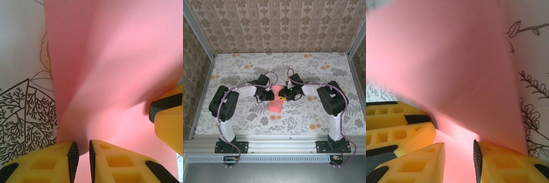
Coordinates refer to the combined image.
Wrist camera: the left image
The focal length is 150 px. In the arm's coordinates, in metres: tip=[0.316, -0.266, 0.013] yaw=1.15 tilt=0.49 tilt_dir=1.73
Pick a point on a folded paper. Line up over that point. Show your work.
Folded paper: pixel (115, 68)
Where the gripper would land: (81, 145)
Error right in the image ≈ 0.023 m
Error up in the image ≈ 0.047 m
Image right, in the arm's axes = (cos(yaw), sin(yaw)) = (cos(1.15), sin(1.15)) = (0.408, 0.913)
Image up, in the arm's axes = (-sin(yaw), cos(yaw)) = (-0.913, 0.408)
Move = error right × image right + error up × image up = 0.023 × (0.408, 0.913) + 0.047 × (-0.913, 0.408) = (-0.034, 0.040) m
Goal = tip + move = (0.316, -0.266) + (-0.034, 0.040) = (0.282, -0.226) m
Length of the move = √((-0.034)² + 0.040²) = 0.052 m
Lined up already (within 0.02 m)? 0.052 ≥ 0.02, so no
